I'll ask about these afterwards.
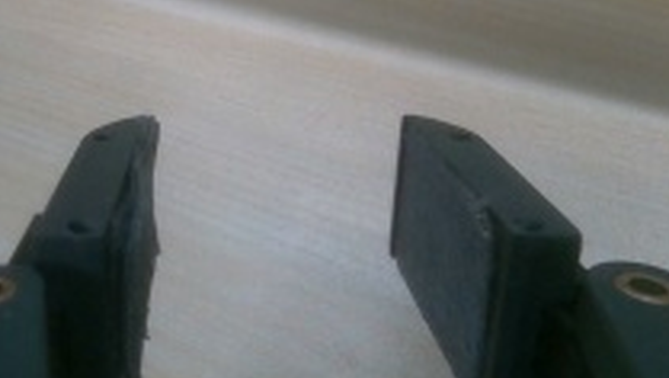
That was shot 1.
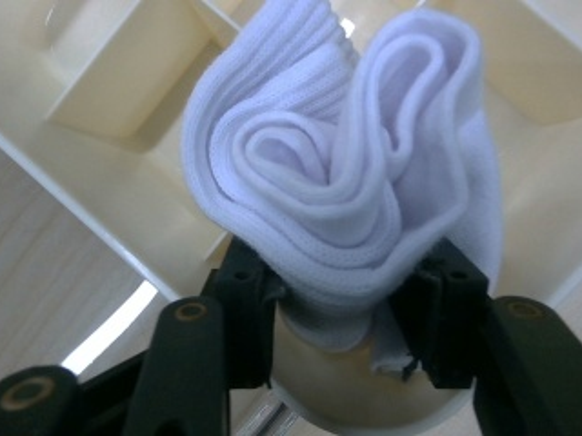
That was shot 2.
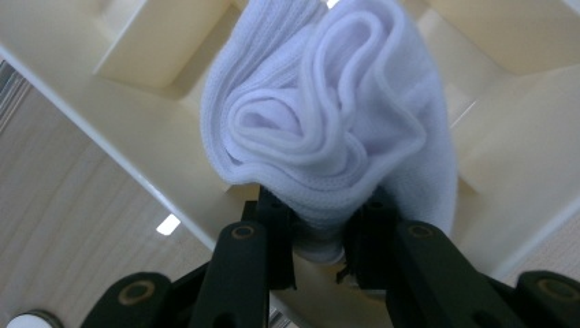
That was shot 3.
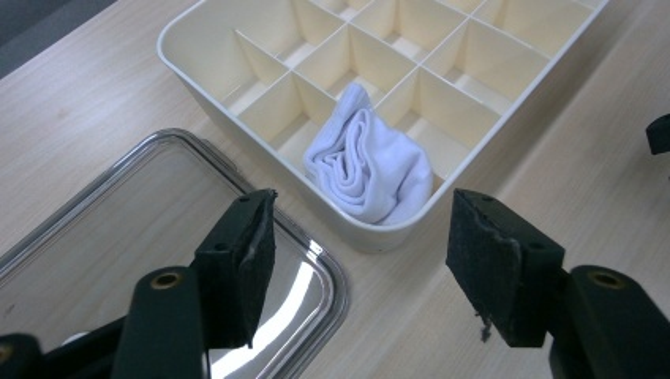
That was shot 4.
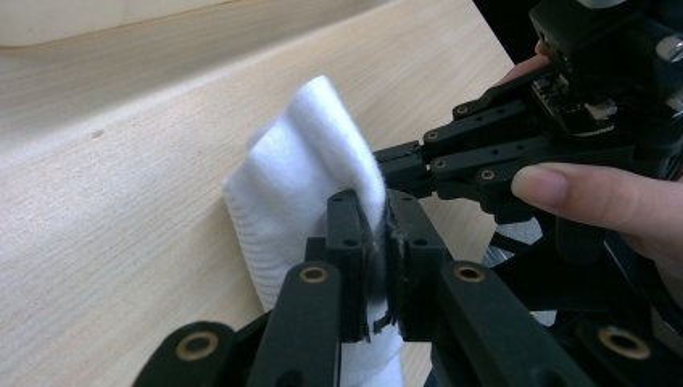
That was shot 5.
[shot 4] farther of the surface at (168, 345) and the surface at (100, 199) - the surface at (100, 199)
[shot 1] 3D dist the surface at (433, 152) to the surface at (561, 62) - 85 mm
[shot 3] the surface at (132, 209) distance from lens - 164 mm
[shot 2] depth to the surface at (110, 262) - 171 mm
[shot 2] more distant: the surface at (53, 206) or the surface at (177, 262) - the surface at (53, 206)
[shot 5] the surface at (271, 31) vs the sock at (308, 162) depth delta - 94 mm
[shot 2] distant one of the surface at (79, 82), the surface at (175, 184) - the surface at (175, 184)
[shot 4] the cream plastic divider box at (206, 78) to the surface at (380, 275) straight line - 193 mm
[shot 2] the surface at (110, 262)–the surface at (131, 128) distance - 58 mm
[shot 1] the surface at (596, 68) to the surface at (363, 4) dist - 55 mm
